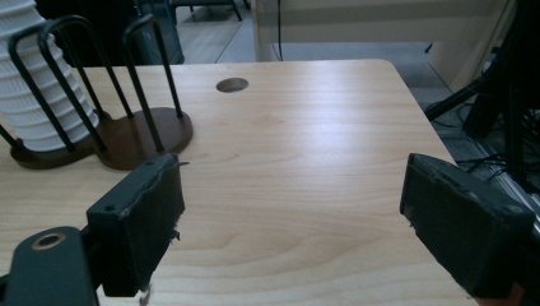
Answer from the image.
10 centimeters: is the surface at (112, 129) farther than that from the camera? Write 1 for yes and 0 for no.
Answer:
1
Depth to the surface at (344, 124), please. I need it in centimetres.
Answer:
32.5 centimeters.
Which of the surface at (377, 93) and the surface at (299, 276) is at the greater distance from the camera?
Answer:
The surface at (377, 93).
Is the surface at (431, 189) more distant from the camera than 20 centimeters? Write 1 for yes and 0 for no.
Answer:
0
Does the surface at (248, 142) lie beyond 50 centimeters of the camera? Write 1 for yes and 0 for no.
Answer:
0
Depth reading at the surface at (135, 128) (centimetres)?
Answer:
32.4 centimeters.
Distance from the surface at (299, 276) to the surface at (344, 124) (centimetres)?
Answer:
19.1 centimeters.
